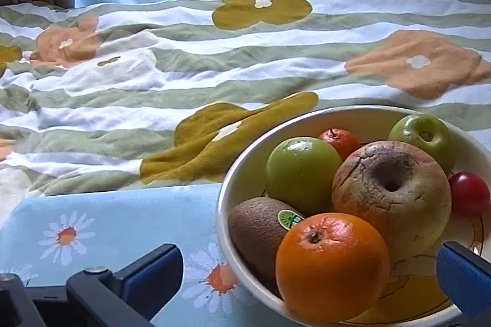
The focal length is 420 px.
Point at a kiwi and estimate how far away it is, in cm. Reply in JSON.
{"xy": [257, 233], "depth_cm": 23.5}
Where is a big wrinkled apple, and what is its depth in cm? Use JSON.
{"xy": [392, 197], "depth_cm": 22.4}
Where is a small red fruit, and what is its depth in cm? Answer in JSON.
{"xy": [469, 194], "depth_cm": 26.5}
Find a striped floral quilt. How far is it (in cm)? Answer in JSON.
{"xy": [204, 56], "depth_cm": 87.8}
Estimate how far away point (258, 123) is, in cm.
65.0
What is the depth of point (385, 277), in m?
0.197
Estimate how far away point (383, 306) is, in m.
0.232
